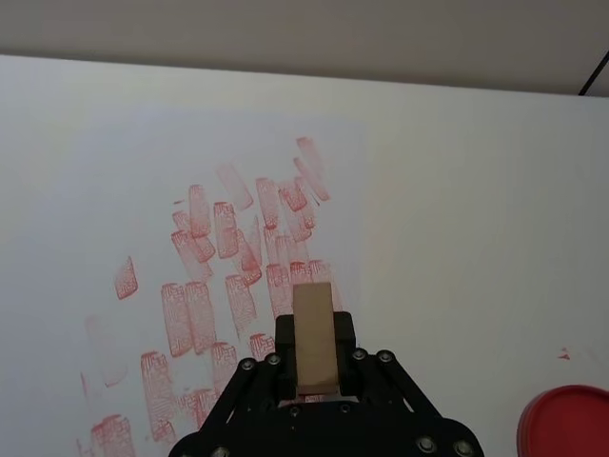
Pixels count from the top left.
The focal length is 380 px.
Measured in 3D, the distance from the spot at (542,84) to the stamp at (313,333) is 265 millimetres.
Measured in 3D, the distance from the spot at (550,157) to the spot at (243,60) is 242 millimetres.
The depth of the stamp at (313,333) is 162 millimetres.
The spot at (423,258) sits 219 millimetres from the camera.
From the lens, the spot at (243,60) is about 308 millimetres away.
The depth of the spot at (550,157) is 251 millimetres.
